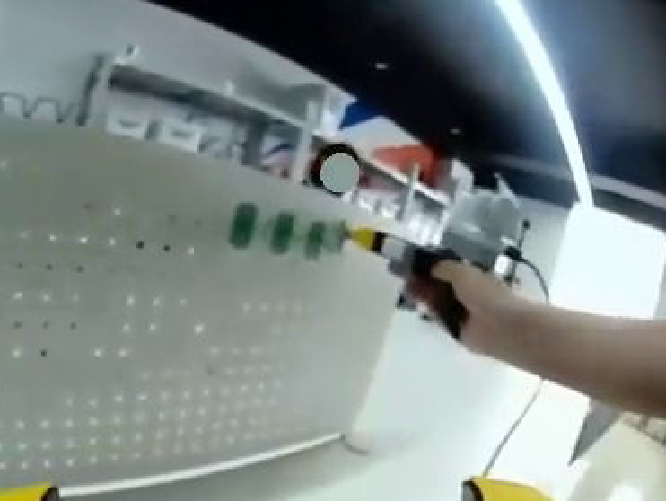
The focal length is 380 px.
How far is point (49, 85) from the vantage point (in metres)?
1.911

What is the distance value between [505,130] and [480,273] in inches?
170.76

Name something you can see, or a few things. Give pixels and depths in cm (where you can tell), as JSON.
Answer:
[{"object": "cable", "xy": [512, 428]}, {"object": "white pegboard plate", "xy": [72, 320], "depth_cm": 26.1}]

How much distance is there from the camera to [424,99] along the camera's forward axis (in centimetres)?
378.1

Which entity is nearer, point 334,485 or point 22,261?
point 22,261

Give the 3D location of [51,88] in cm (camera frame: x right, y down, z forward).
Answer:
(-182.4, -122.1, 192.9)

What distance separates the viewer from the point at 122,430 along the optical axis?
0.311 m

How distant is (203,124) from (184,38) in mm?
758

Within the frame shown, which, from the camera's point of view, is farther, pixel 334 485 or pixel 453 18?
pixel 453 18

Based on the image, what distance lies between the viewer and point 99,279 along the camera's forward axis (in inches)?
10.78

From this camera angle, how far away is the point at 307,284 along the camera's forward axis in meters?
0.454

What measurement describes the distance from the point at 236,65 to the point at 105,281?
311.5 centimetres

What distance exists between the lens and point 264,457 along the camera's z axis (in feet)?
1.557

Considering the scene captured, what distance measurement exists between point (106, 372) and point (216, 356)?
0.121 metres

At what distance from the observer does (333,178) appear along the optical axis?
190.5 centimetres

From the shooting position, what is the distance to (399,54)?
304.0 cm

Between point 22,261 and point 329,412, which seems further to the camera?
point 329,412

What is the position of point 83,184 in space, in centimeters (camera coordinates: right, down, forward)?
(-19.0, -5.9, 24.9)
